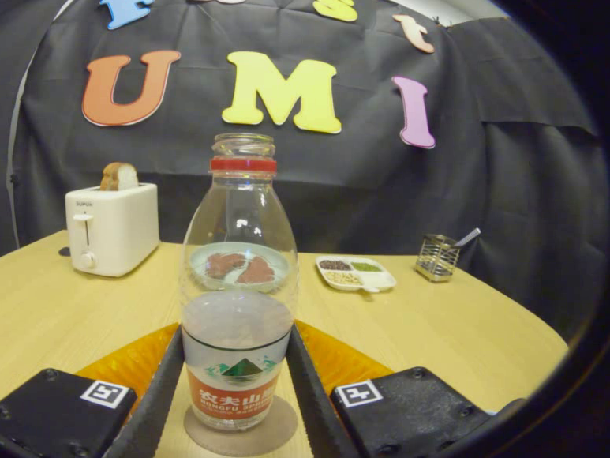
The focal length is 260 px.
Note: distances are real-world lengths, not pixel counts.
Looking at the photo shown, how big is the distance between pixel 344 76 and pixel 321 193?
0.460 m

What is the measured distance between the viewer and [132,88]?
0.506m

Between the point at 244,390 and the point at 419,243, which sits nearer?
the point at 244,390

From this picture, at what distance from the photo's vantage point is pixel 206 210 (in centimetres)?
10.3

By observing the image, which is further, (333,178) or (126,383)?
(333,178)

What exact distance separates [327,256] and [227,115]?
493 mm

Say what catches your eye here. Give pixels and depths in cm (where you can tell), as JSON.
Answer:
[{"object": "tabletop", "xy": [21, 313], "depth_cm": 16.7}, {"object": "round grey coaster", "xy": [274, 431]}, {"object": "toaster", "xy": [112, 227], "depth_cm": 32.6}, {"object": "bottle", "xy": [238, 281], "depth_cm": 9.9}, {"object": "small divided dish", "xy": [355, 272], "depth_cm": 53.0}, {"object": "wire holder", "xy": [438, 257]}]

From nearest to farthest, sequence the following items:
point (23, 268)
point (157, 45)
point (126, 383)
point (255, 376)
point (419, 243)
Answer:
point (126, 383) < point (255, 376) < point (23, 268) < point (157, 45) < point (419, 243)

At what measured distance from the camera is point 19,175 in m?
0.415

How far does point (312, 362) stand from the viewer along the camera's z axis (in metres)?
0.099

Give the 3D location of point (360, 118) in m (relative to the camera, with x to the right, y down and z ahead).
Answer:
(0.196, -0.390, 0.737)

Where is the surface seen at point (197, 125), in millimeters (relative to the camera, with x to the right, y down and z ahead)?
(-269, -319, 594)

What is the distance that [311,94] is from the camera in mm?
683

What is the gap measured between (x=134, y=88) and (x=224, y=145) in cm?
72.3

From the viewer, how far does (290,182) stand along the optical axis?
0.707m

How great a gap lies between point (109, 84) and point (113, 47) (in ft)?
0.609

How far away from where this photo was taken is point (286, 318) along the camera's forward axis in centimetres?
11.3

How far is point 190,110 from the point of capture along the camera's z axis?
57.9 centimetres
